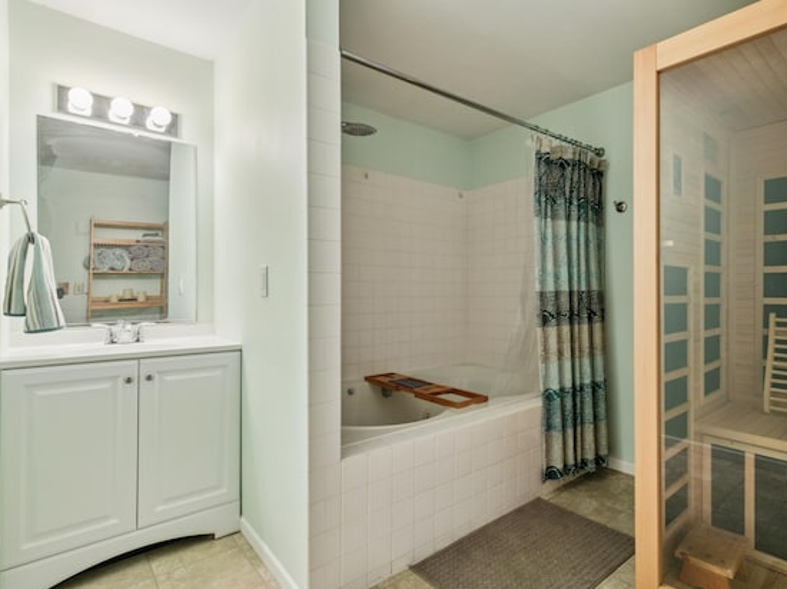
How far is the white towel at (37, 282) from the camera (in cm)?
165.2
